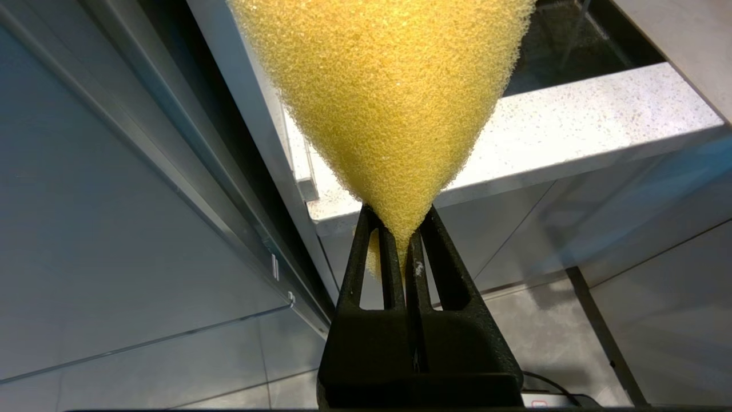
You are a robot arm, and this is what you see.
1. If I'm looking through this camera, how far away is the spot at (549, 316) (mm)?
The spot at (549, 316) sits about 1076mm away.
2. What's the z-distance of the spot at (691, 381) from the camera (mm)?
That's 784mm.
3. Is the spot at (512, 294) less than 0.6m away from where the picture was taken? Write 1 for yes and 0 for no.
0
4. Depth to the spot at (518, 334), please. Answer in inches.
I'd estimate 41.7in.
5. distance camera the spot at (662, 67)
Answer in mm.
Estimated at 448mm.
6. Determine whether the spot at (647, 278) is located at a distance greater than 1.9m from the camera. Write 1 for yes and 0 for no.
0
